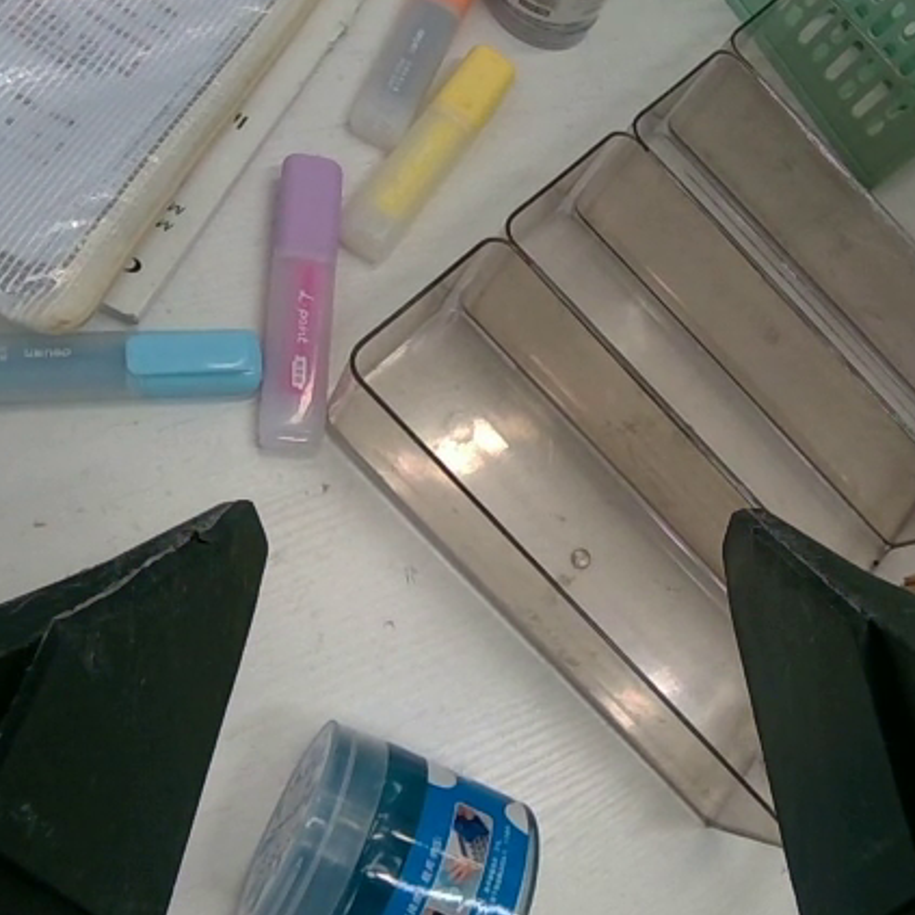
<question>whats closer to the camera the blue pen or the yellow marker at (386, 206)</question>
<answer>The blue pen</answer>
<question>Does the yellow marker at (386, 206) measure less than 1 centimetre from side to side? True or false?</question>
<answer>False</answer>
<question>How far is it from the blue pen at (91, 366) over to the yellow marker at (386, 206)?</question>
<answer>12.9 centimetres</answer>
